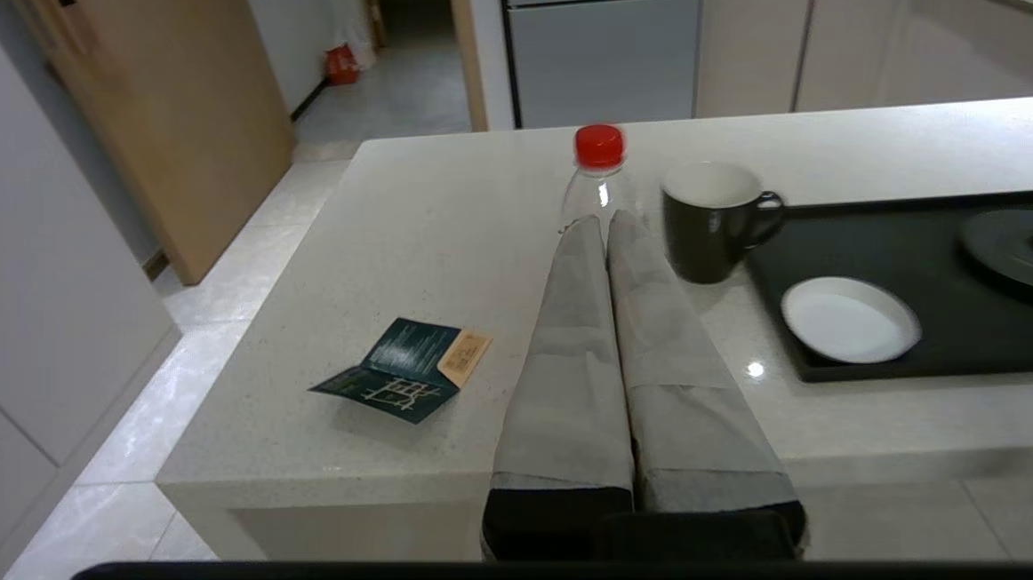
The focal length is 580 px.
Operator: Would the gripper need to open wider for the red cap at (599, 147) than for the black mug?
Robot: No.
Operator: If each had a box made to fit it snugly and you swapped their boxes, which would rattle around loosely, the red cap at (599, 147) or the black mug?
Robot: The red cap.
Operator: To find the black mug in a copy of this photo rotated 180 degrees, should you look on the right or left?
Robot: Left.
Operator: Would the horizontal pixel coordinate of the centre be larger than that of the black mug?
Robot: No.
